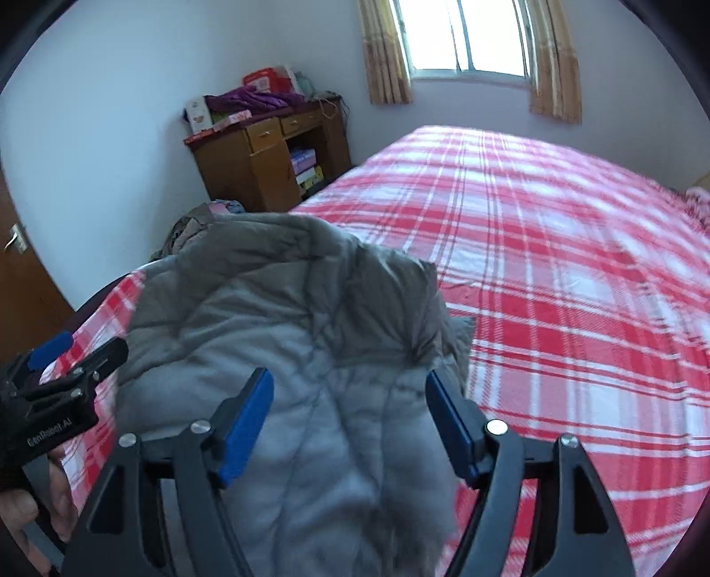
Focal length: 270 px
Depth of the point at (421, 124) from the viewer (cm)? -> 167.6 centimetres
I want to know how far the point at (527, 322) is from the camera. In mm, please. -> 232 millimetres
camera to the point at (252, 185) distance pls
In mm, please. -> 1428 millimetres
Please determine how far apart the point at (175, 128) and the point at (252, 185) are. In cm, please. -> 75.9 centimetres
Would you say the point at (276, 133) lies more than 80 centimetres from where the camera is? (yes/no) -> yes
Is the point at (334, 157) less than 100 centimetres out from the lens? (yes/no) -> no
